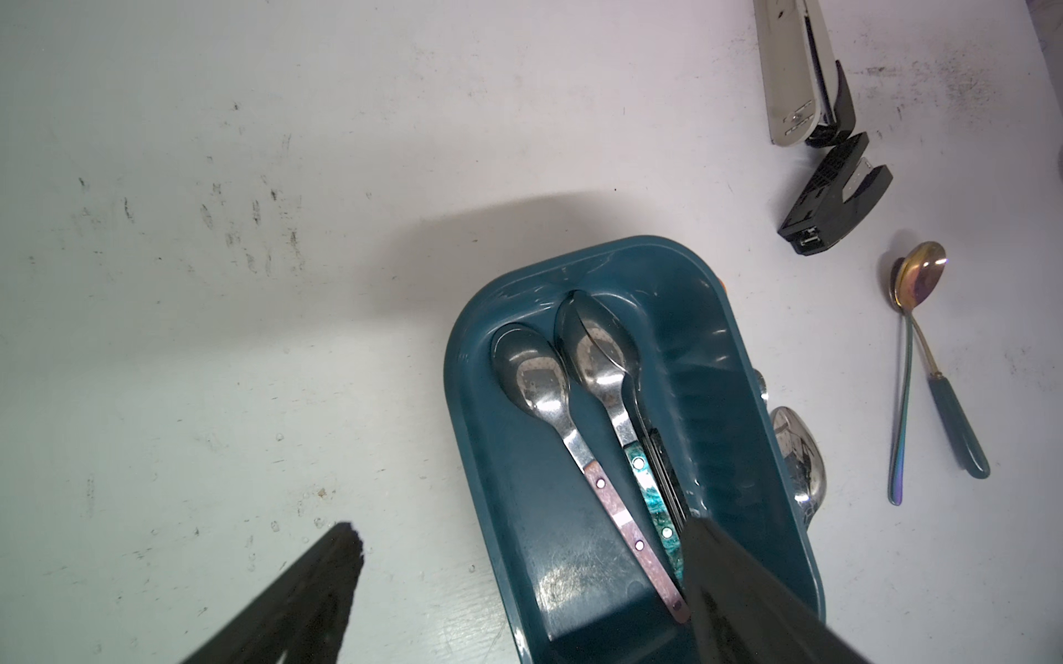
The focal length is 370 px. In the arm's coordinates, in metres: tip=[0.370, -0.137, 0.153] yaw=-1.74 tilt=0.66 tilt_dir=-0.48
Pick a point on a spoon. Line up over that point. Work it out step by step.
Spoon: pixel (526, 363)
Spot straight below the gripper: (486, 471)
Offset right in the picture: about 0.030 m
Offset up in the picture: about 0.050 m
Picture right, in the arm's axes = (cos(yaw), sin(yaw)) = (cos(-1.74), sin(-1.74)) = (-0.168, -0.986)
Picture up, in the arm's axes = (-sin(yaw), cos(yaw)) = (0.986, -0.168)
Move = offset right * picture right + offset up * picture up = 0.030 * (-0.168, -0.986) + 0.050 * (0.986, -0.168) = (0.044, -0.038) m
Goal = tip + move = (0.370, -0.137) + (0.044, -0.038) = (0.414, -0.175) m
Length of the move = sqrt(0.044^2 + (-0.038)^2) = 0.058 m
Lined up before the move (within 0.02 m)? 0.058 >= 0.02, so no
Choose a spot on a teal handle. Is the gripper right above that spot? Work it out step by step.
Teal handle: pixel (958, 427)
Spot straight below the gripper: (486, 471)
Offset right in the picture: about 0.419 m
Offset up in the picture: about 0.003 m
Picture right, in the arm's axes = (cos(yaw), sin(yaw)) = (cos(-1.74), sin(-1.74)) = (-0.168, -0.986)
Picture up, in the arm's axes = (-sin(yaw), cos(yaw)) = (0.986, -0.168)
Move = offset right * picture right + offset up * picture up = 0.419 * (-0.168, -0.986) + 0.003 * (0.986, -0.168) = (-0.067, -0.414) m
Goal = tip + move = (0.370, -0.137) + (-0.067, -0.414) = (0.303, -0.551) m
Length of the move = sqrt((-0.067)^2 + (-0.414)^2) = 0.419 m
Lined up (within 0.02 m)? 0.419 >= 0.02, so no
